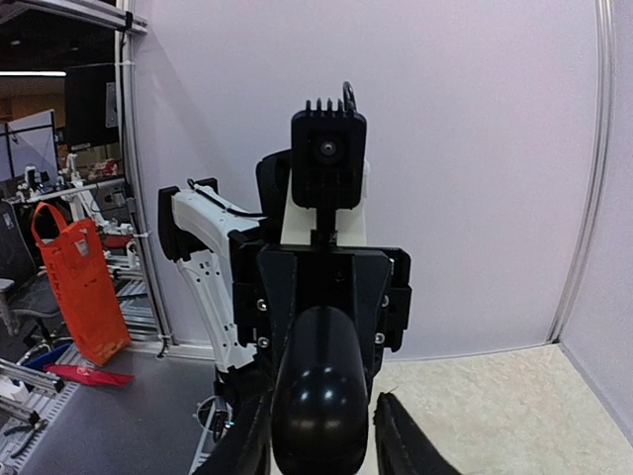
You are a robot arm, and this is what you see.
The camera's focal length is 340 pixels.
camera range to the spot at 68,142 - 62.7 cm
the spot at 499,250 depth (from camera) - 67.1 cm
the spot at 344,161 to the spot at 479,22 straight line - 58.4 cm
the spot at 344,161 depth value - 15.8 cm
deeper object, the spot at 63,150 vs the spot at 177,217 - the spot at 63,150
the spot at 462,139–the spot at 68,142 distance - 86.7 cm
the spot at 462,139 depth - 58.9 cm
